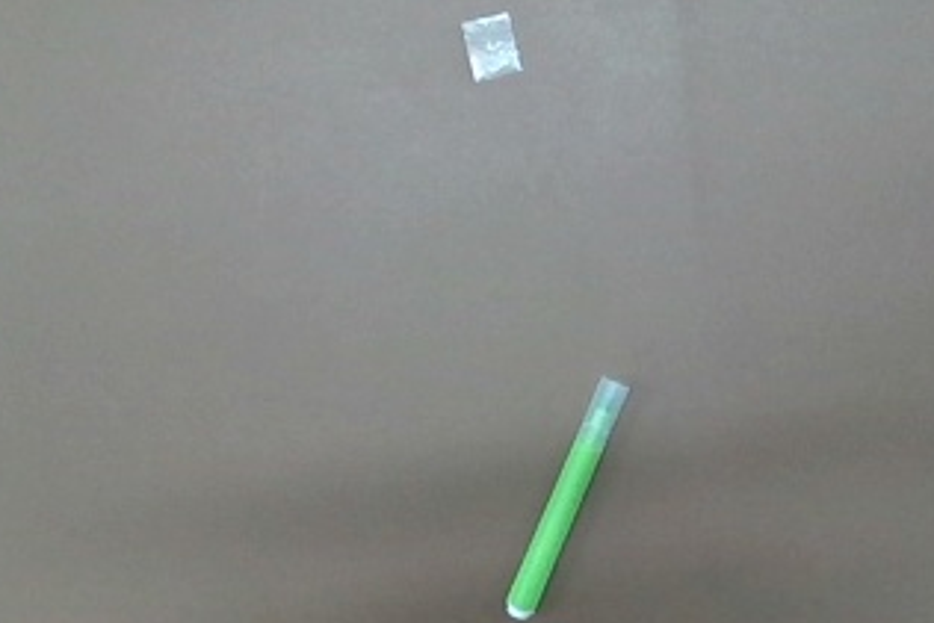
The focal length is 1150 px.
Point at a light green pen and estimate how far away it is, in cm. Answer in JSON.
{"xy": [589, 441], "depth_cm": 56.1}
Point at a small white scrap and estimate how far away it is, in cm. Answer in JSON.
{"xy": [492, 33], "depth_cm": 54.4}
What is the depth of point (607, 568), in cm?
57.6
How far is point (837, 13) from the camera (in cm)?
53.5
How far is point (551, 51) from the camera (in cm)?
54.4
